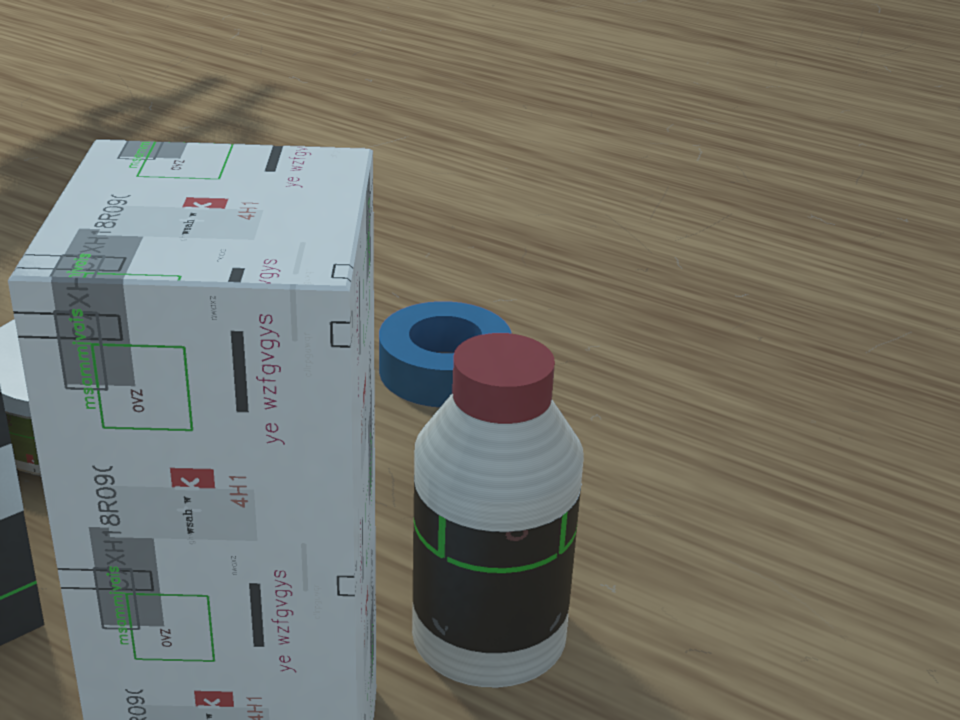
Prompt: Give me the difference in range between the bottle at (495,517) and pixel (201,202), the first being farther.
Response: ~9.4 cm

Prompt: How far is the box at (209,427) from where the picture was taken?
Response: ~28.3 cm

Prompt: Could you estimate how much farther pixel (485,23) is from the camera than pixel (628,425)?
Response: ~44.7 cm

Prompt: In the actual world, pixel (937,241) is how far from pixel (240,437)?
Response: ~52.9 cm

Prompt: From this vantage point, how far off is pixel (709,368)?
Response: ~59.6 cm

